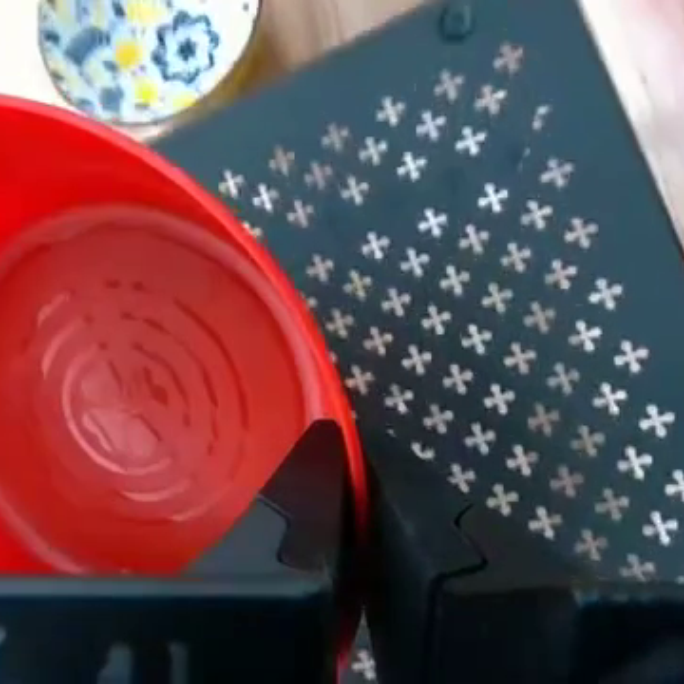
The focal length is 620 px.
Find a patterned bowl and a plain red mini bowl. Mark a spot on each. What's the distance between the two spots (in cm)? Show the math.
Patterned bowl: at (145, 56), depth: about 34.2 cm
Plain red mini bowl: at (14, 377), depth: about 14.4 cm
Offset across the image: about 17.1 cm
Depth offset = 34.2 - 14.4 = 19.8 cm
Distance = sqrt(offset across the image^2 + depth offset^2) = sqrt(17.1^2 + 19.8^2) = 26.2 cm
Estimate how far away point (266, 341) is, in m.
0.13
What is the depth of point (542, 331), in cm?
15.5
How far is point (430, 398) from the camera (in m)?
0.16
